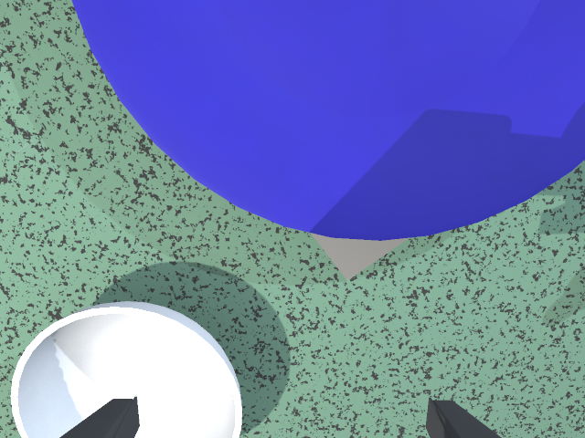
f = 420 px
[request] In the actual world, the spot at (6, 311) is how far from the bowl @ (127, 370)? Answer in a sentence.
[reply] The distance separating the spot at (6, 311) and the bowl @ (127, 370) is roughly 6.8 centimetres.
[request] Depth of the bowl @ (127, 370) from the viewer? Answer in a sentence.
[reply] The bowl @ (127, 370) is at a depth of 21.6 centimetres.
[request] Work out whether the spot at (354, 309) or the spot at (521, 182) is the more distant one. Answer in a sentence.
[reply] Comparing the spot at (521, 182) and the spot at (354, 309), the more distant object is the spot at (354, 309).
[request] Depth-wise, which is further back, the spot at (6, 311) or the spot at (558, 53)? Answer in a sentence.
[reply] Seen from the camera, of the spot at (6, 311) and the spot at (558, 53) the further one is the spot at (6, 311).
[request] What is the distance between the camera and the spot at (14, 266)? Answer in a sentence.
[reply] The spot at (14, 266) lies at roughly 20.6 centimetres from the camera.
